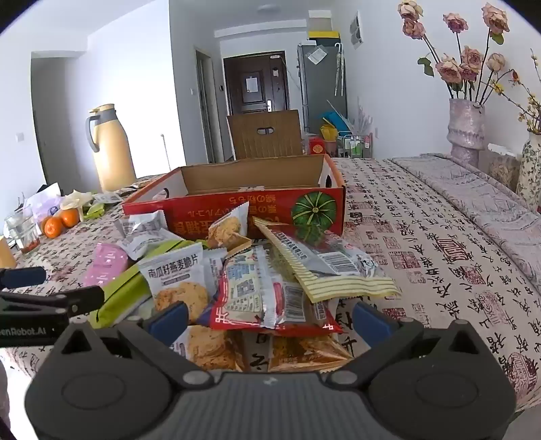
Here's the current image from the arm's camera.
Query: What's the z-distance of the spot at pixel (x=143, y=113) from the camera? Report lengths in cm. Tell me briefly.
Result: The spot at pixel (x=143, y=113) sits 245.1 centimeters from the camera.
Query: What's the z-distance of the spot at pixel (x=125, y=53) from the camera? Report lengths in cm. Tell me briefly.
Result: The spot at pixel (x=125, y=53) sits 202.1 centimeters from the camera.
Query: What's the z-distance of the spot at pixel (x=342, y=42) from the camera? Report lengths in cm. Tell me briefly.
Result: The spot at pixel (x=342, y=42) sits 223.2 centimeters from the camera.
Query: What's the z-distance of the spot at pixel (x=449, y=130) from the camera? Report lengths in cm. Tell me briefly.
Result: The spot at pixel (x=449, y=130) sits 57.3 centimeters from the camera.
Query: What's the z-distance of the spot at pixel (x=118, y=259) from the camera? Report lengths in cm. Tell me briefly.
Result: The spot at pixel (x=118, y=259) sits 25.2 centimeters from the camera.
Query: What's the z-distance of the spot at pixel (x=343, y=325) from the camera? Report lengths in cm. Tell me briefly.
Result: The spot at pixel (x=343, y=325) sits 19.9 centimeters from the camera.
